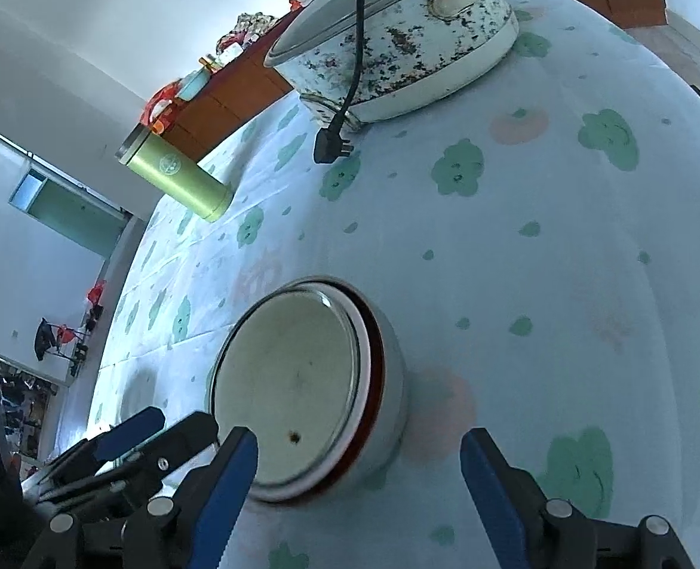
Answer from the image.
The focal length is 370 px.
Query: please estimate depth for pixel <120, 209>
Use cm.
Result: approximately 553.3 cm
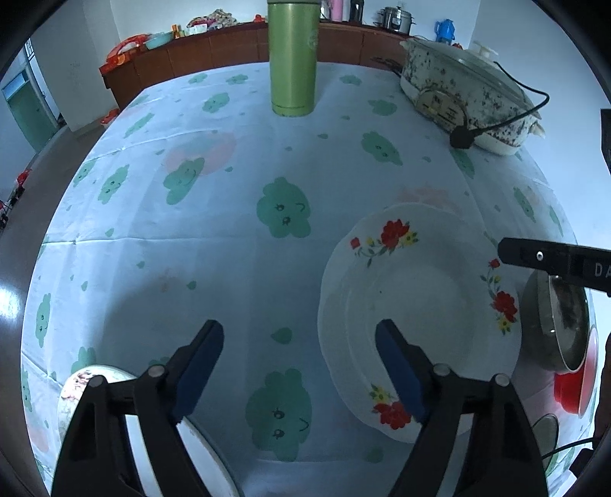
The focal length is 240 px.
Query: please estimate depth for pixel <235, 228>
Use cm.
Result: approximately 19.1 cm
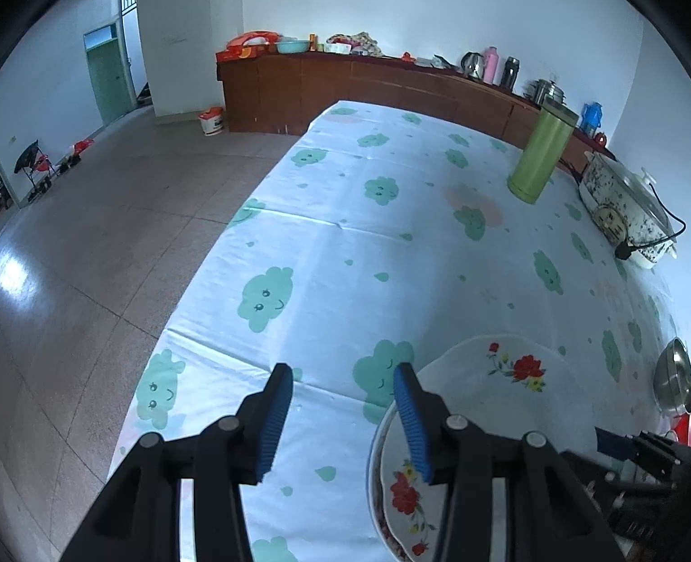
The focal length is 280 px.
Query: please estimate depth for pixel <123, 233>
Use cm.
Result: approximately 140.8 cm
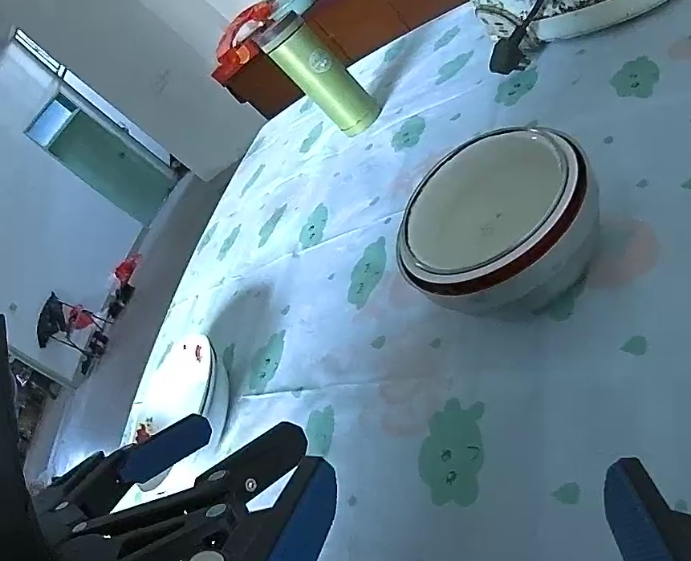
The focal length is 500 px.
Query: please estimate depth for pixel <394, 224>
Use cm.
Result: approximately 43.9 cm
